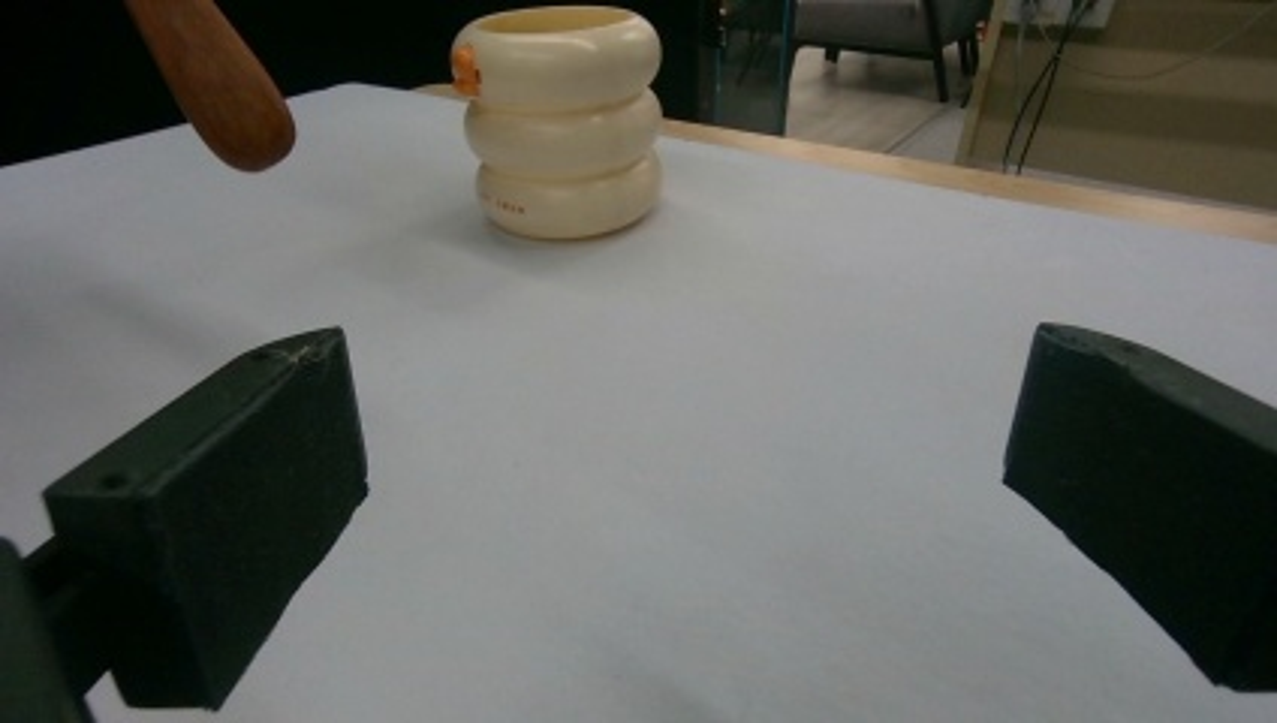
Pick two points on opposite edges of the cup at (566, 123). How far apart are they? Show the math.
Physical size ≈ 9.7 cm
Opposite edges: (465, 123), (661, 123)
Apparent size = 661 − 465 = 196 px
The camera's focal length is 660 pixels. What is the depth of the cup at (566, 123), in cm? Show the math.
Depth = focal length × physical size ÷ apparent size = 660 × 9.7 ÷ 196 = 32.7 cm
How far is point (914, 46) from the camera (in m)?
3.195
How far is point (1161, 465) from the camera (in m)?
0.070
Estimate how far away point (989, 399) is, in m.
0.228
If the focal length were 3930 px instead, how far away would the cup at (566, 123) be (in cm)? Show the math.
Depth = focal length × physical size ÷ apparent size = 3930 × 9.7 ÷ 196 = 194.5 cm
